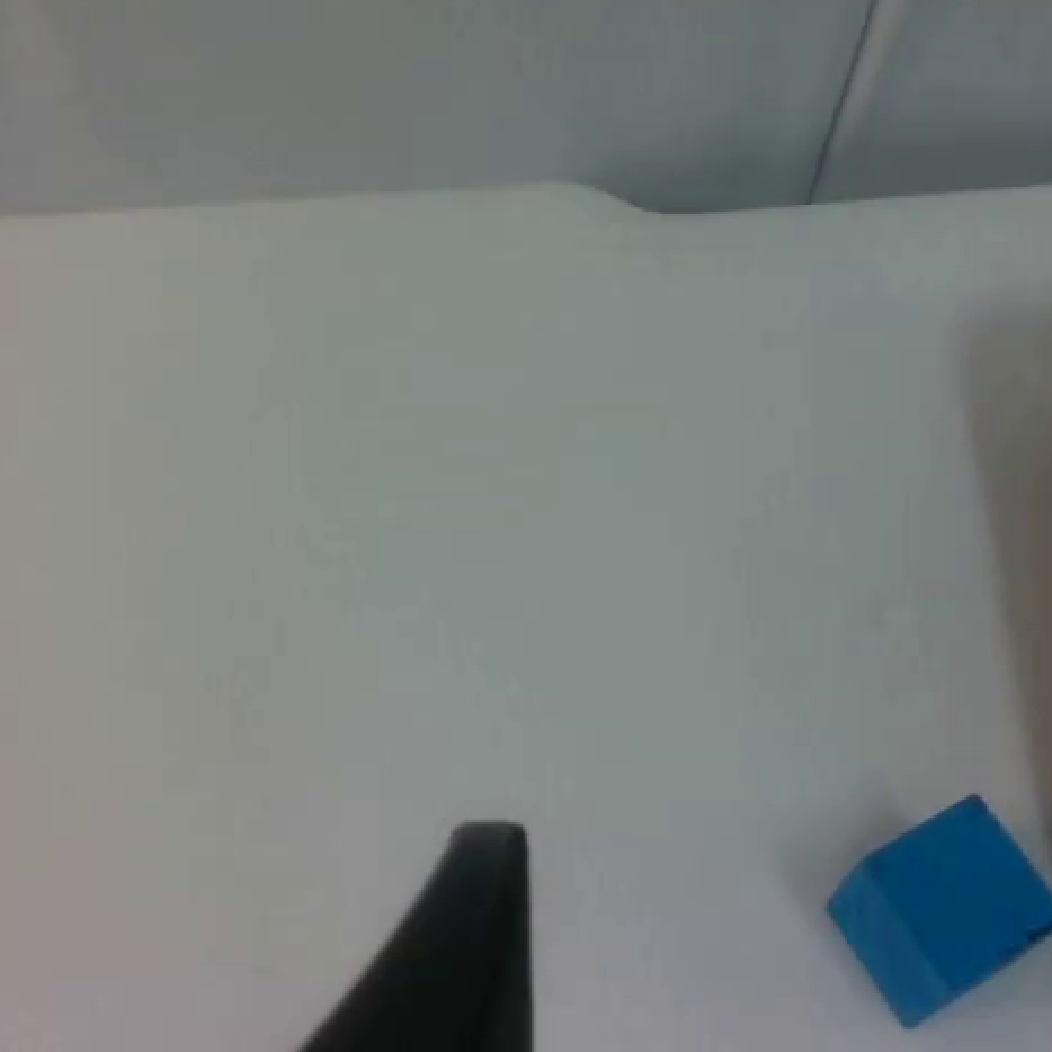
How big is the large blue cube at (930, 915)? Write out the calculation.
True span ≈ 6.7 cm
Opposite edges: (861, 961), (1024, 853)
Span in pixels = √((1024 - 861)² + (961 - 853)²) = 196 px
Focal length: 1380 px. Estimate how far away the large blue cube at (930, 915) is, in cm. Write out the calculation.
Depth = focal length × true span / span in pixels = 1380 × 6.7 / 196 = 47.2 cm
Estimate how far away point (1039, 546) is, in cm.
58.5
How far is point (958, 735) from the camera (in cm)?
53.1
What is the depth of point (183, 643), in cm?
52.2
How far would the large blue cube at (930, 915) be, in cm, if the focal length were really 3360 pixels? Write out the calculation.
Depth = focal length × true span / span in pixels = 3360 × 6.7 / 196 = 114.9 cm
